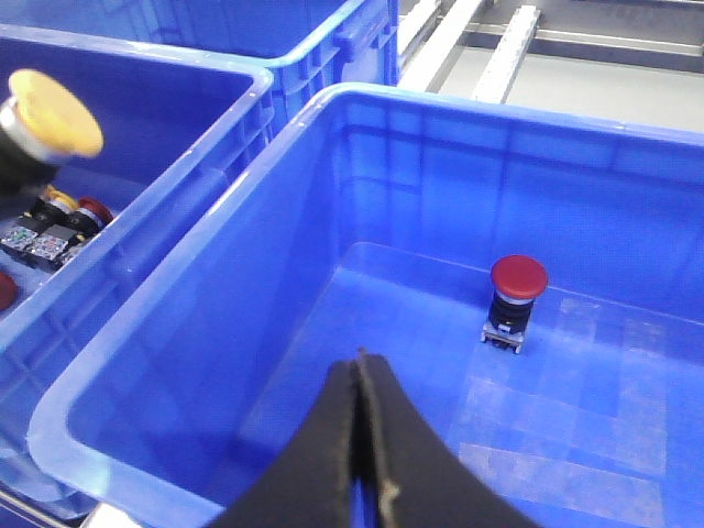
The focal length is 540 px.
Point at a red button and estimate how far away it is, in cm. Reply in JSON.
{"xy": [519, 277], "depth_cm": 38.3}
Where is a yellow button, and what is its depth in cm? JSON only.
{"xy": [50, 110], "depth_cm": 21.4}
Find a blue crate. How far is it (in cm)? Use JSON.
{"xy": [360, 235], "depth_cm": 51.6}
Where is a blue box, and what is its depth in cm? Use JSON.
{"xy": [316, 44], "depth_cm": 48.8}
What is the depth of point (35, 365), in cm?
28.7
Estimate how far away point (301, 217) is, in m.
0.410
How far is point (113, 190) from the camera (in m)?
0.601
